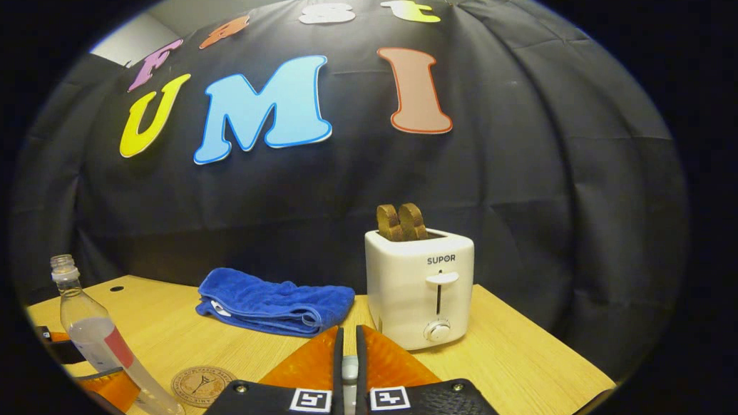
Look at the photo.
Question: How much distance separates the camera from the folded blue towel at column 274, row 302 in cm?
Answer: 35.3 cm

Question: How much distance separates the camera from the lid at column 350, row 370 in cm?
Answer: 8.0 cm

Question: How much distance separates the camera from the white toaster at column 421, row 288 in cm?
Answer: 23.4 cm

